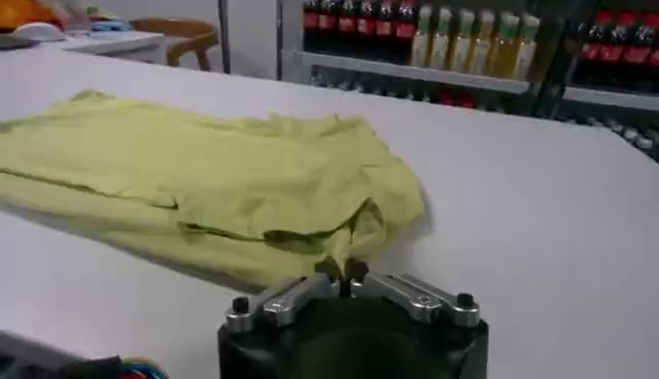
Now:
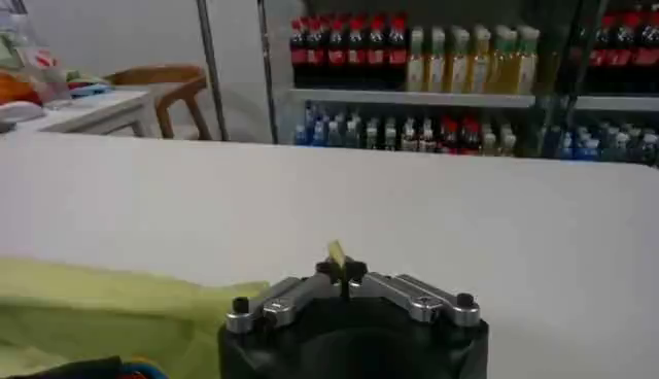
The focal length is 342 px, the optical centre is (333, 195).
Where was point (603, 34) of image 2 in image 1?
[599, 30]
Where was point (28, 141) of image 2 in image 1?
[53, 56]
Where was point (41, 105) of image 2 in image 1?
[63, 31]
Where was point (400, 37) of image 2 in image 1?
[408, 12]
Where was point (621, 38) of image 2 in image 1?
[615, 35]
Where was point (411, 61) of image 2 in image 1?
[417, 36]
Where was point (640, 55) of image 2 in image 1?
[631, 53]
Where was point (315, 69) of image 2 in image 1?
[325, 34]
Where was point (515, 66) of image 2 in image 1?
[514, 51]
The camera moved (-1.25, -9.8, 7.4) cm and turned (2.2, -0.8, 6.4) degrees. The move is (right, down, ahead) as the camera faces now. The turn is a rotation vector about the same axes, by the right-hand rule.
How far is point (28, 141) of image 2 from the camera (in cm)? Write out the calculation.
Match in image 1: (53, 56)
Lens distortion: small
Corrected for the turn = (53, 56) rotated by (-2.2, 0.8, -6.4) degrees = (52, 103)
Parallax in y = 103 − 141 = -38 px
Pixels from centre = 103 − 195 = -92 px
Depth = (focal length × move down − pixels from centre × move ahead) / parallax = (342 × (-9.8) − (-92) × 7.4) / (-38) = (-3351.6 − (-680.8)) / (-38) = -2670.8 / (-38) = 70.3 cm
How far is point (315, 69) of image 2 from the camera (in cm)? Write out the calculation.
Match in image 1: (325, 34)
Lens distortion: small
Corrected for the turn = (325, 34) rotated by (-2.2, 0.8, -6.4) degrees = (313, 51)
Parallax in y = 51 − 69 = -18 px
Pixels from centre = 51 − 195 = -144 px
Depth = (focal length × move down − pixels from centre × move ahead) / parallax = (342 × (-9.8) − (-144) × 7.4) / (-18) = (-3351.6 − (-1065.6)) / (-18) = -2286 / (-18) = 127.0 cm
